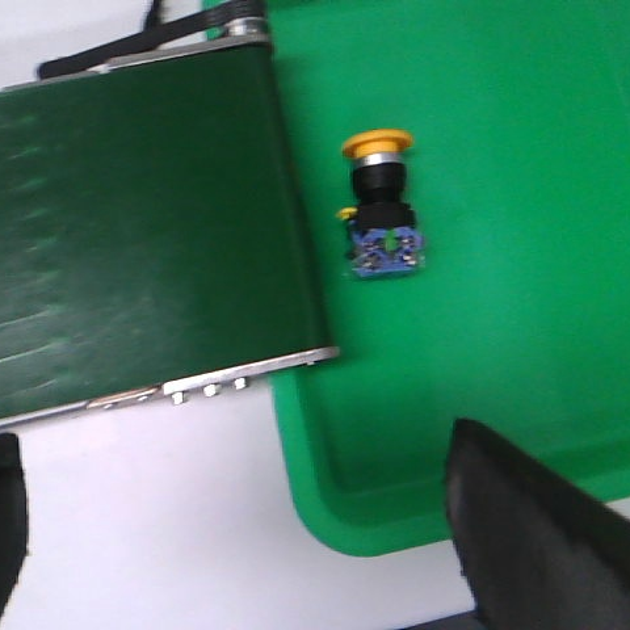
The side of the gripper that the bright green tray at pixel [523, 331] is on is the right.
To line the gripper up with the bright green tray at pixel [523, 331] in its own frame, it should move 16 cm right and 7 cm down.
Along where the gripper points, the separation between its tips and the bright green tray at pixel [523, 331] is 23 cm.
